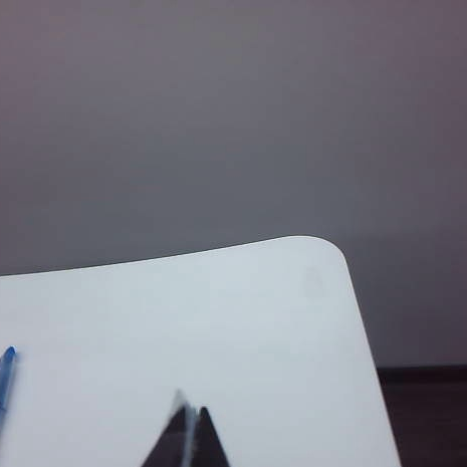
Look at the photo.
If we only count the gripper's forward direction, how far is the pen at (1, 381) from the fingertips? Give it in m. 0.197 meters ahead.
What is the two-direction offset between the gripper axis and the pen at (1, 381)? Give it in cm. Move the gripper 18.6 centimeters left and 21.7 centimeters down.
